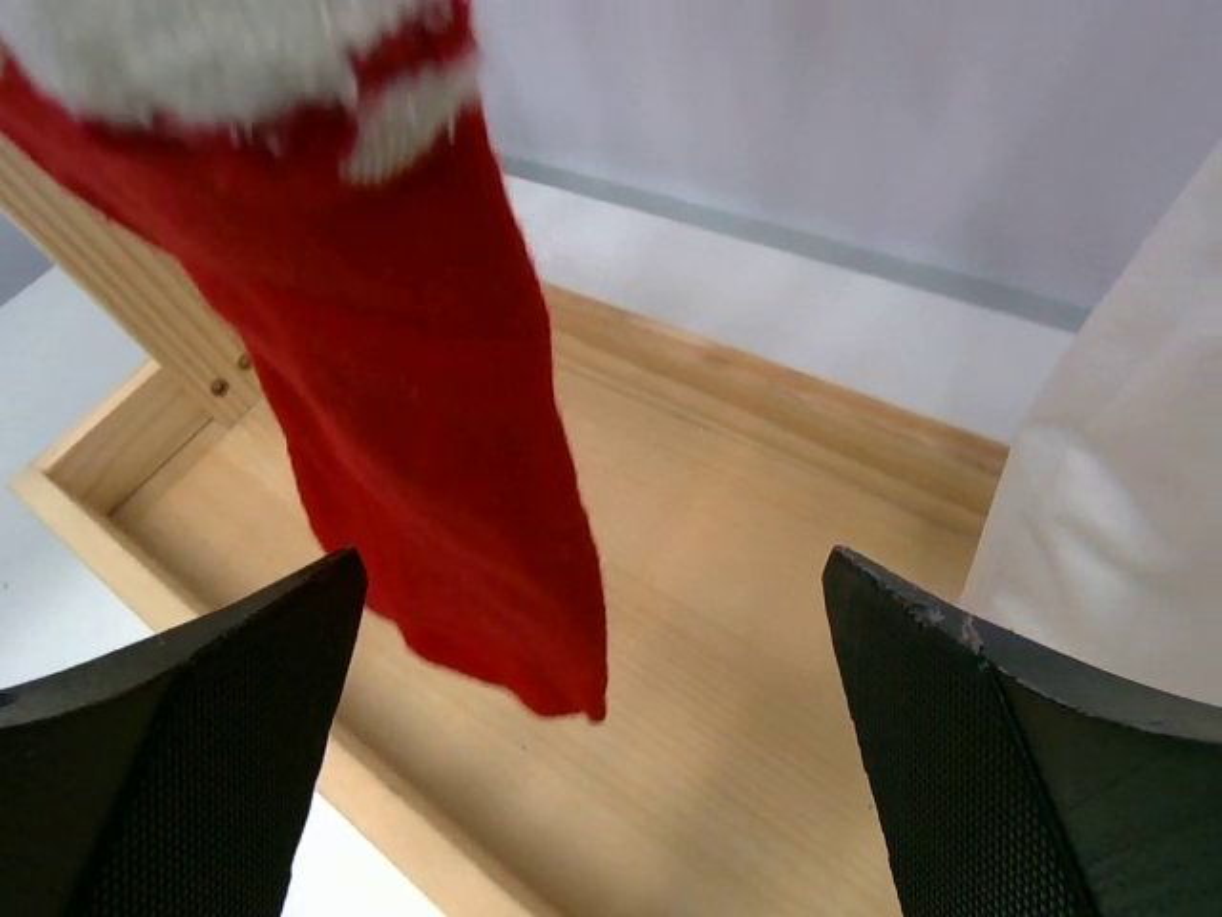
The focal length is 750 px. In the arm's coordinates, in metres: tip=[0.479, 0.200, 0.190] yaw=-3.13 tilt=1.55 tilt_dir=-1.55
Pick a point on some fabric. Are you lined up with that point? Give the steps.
Fabric: pixel (1096, 562)
Where the gripper would land if lowered straight down: (682, 792)
Gap right in the image ~ 0.119 m
Gap up in the image ~ 0.022 m
Image right, in the arm's axes = (cos(yaw), sin(yaw)) = (cos(-3.13), sin(-3.13)) = (-1.000, -0.012)
Image up, in the arm's axes = (-sin(yaw), cos(yaw)) = (0.012, -1.000)
Move = gap right * image right + gap up * image up = 0.119 * (-1.000, -0.012) + 0.022 * (0.012, -1.000) = (-0.119, -0.023) m
New position = tip + move = (0.479, 0.200) + (-0.119, -0.023) = (0.360, 0.177) m
Distance to move = sqrt((-0.119)**2 + (-0.023)**2) = 0.121 m
Lined up (within 0.02 m)? 0.121 >= 0.02, so no
